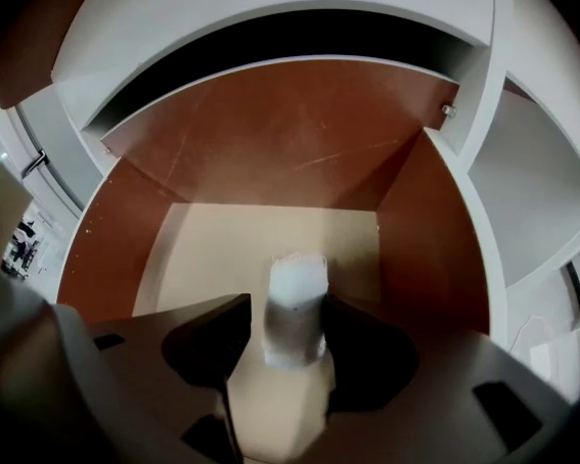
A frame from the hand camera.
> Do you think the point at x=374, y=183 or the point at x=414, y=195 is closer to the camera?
The point at x=414, y=195.
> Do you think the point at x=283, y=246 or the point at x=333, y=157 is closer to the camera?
The point at x=333, y=157.
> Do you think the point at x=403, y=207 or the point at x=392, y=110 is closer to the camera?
The point at x=392, y=110.
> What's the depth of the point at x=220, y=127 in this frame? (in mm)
84mm.
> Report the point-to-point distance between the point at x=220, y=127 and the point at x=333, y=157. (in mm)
79mm.
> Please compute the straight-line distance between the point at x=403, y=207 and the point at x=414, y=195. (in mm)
16mm.
